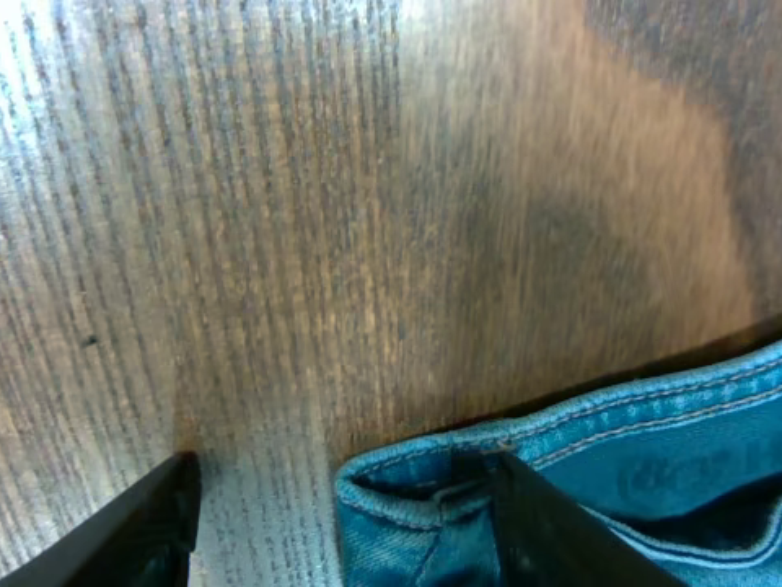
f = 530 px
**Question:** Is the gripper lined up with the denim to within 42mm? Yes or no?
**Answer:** No.

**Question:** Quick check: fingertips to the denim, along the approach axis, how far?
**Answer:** 7mm.

